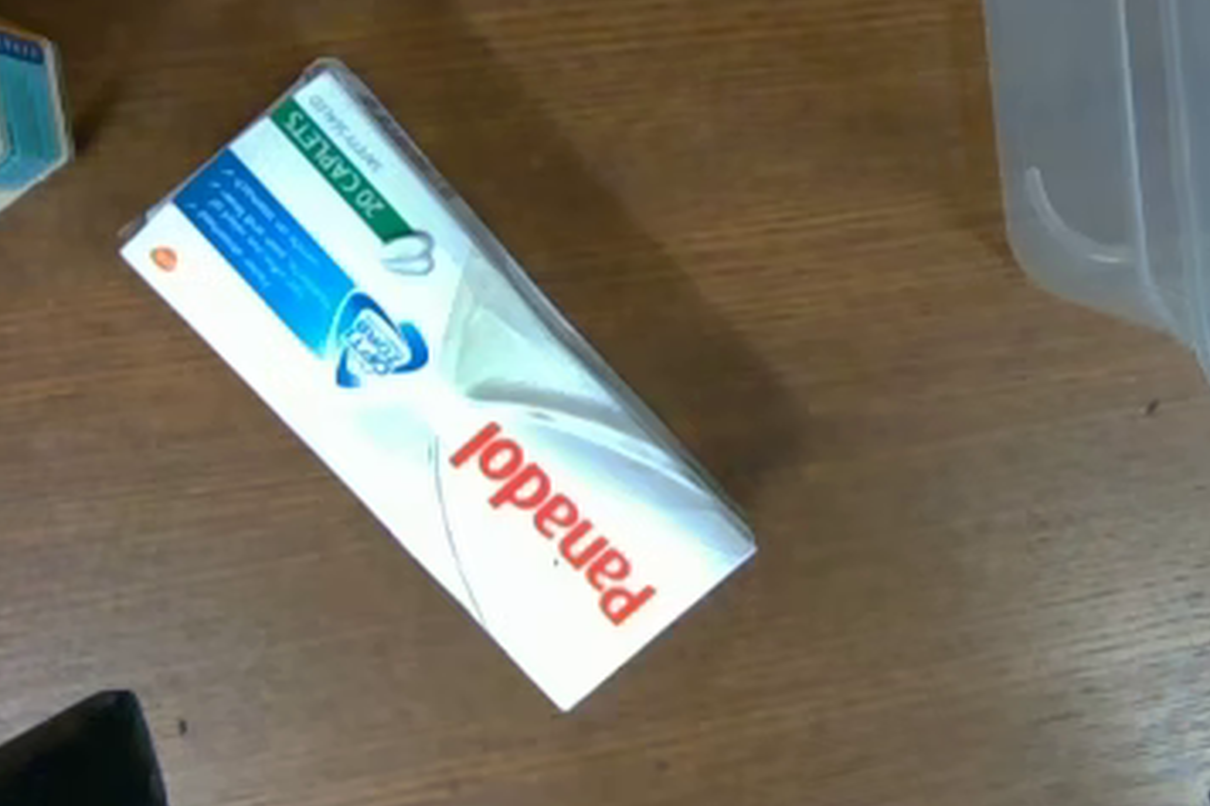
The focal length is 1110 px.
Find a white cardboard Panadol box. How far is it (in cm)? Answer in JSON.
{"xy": [341, 280], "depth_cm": 19.7}
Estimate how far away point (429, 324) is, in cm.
20.1
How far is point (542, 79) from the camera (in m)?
0.23
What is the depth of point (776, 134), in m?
0.23
